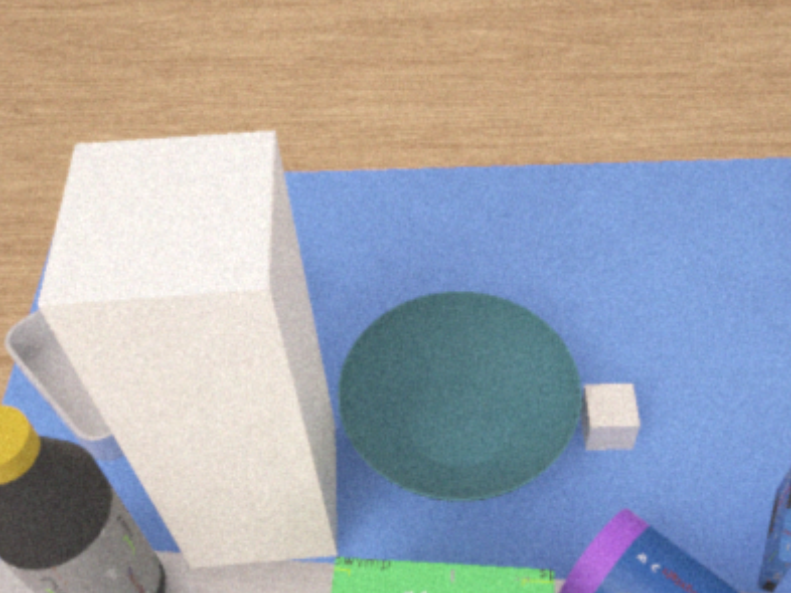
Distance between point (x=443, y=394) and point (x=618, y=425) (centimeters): 11.3
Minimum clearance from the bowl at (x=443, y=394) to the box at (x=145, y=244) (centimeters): 0.5
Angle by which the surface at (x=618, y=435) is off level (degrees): 88
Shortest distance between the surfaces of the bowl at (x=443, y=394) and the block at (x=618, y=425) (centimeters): 1.0
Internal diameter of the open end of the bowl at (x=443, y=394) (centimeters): 14.1
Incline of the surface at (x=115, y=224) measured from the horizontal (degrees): 0
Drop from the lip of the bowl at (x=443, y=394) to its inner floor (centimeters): 4.1
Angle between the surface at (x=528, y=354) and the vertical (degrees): 45
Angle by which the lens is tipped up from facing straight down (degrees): 38
